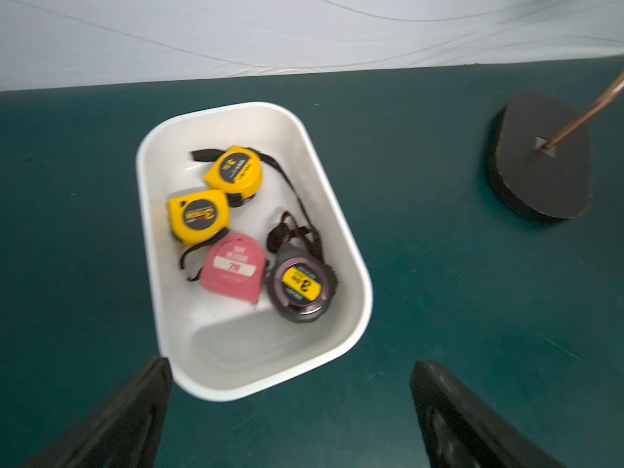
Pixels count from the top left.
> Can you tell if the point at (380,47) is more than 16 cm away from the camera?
Yes
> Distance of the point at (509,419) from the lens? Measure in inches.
The z-distance from the camera to the point at (509,419) is 10.1 in.
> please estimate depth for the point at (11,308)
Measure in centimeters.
The point at (11,308) lies at roughly 21.9 cm from the camera.
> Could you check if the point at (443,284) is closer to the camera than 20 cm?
No
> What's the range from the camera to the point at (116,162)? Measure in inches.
The z-distance from the camera to the point at (116,162) is 11.4 in.
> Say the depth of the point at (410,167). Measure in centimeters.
The depth of the point at (410,167) is 34.9 cm.
